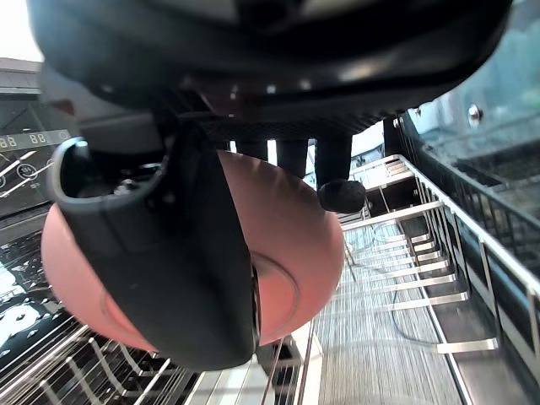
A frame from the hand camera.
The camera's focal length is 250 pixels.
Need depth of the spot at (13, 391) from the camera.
0.181 m
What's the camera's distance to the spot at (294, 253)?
0.112 m
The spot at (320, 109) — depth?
0.061 m
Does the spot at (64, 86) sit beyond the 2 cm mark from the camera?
yep
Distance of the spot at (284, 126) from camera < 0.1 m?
yep
